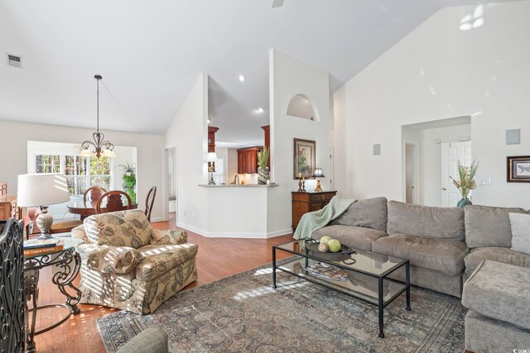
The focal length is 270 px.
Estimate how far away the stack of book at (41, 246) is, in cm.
194.2
